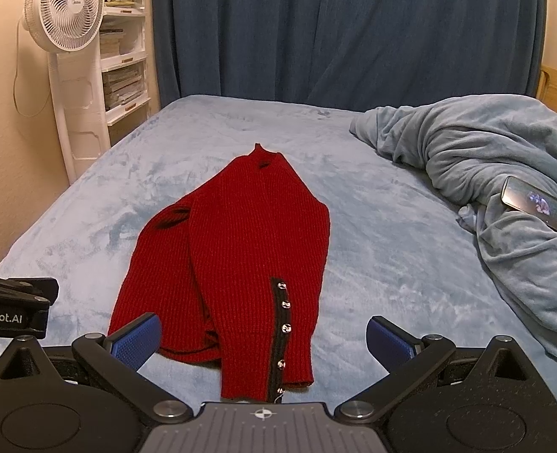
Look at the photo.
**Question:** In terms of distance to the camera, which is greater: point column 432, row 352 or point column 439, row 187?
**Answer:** point column 439, row 187

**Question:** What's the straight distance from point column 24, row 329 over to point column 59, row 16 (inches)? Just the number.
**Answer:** 37.9

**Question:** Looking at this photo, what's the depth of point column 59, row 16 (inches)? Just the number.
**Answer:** 23.4

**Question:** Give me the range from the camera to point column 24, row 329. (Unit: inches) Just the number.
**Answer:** 4.4

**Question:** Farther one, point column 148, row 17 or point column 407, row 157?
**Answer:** point column 148, row 17

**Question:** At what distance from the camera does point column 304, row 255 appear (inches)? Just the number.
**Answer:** 20.3

